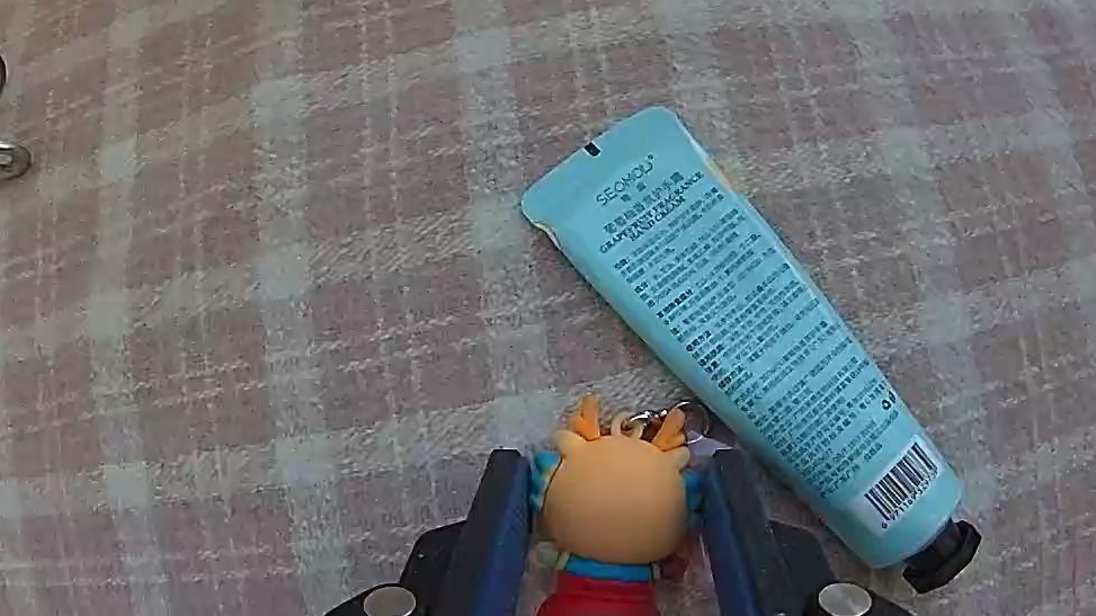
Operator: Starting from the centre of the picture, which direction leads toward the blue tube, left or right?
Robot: right
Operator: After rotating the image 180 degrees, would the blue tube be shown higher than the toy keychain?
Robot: no
